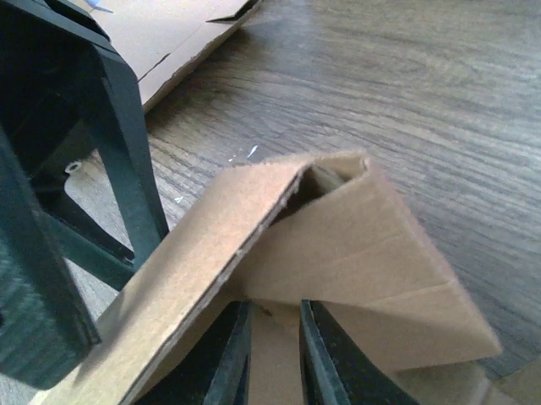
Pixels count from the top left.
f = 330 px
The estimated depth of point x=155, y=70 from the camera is 37 centimetres.
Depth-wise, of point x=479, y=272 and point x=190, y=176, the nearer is point x=479, y=272.
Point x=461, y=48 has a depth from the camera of 22 centimetres.
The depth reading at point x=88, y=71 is 10 centimetres.
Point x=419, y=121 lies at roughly 20 centimetres from the camera.
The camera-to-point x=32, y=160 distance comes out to 11 centimetres.
